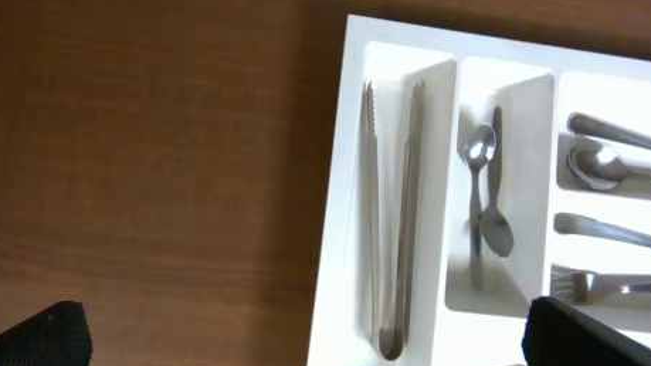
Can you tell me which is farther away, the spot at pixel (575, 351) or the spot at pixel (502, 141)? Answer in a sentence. From the camera's viewpoint, the farther of the spot at pixel (575, 351) and the spot at pixel (502, 141) is the spot at pixel (502, 141).
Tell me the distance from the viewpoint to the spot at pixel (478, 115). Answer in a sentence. From the viewpoint of this photo, the spot at pixel (478, 115) is 417 millimetres away.
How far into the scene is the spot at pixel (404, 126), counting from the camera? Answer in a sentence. Looking through the camera, the spot at pixel (404, 126) is about 411 millimetres away.
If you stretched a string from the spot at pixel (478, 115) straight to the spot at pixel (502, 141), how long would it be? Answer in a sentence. The Euclidean distance from the spot at pixel (478, 115) to the spot at pixel (502, 141) measures 31 millimetres.
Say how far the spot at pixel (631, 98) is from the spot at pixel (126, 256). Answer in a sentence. The distance from the spot at pixel (631, 98) to the spot at pixel (126, 256) is 456 millimetres.
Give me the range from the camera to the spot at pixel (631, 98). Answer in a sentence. The camera is separated from the spot at pixel (631, 98) by 411 millimetres.
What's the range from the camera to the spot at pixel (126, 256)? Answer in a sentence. The spot at pixel (126, 256) has a depth from the camera of 373 millimetres.
